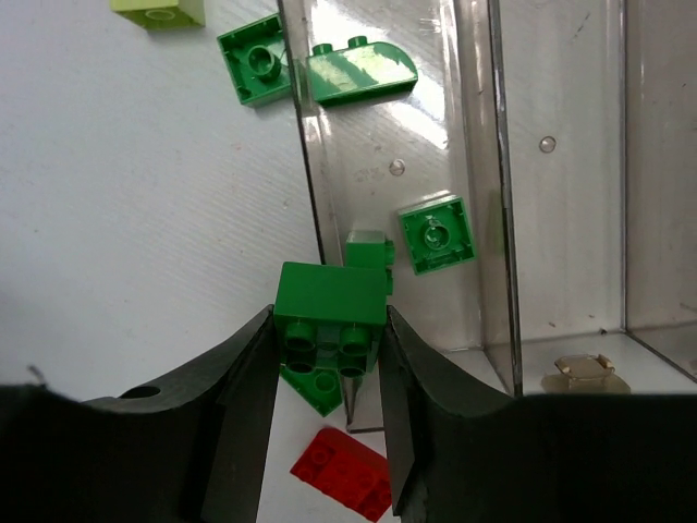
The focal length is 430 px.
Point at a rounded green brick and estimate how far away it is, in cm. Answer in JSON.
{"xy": [357, 75], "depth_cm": 18.6}
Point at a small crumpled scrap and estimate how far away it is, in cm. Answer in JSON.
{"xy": [583, 371], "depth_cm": 21.1}
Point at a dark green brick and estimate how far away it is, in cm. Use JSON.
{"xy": [330, 296], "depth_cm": 12.0}
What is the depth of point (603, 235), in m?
0.230
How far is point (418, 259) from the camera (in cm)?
22.2
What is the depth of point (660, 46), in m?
0.191
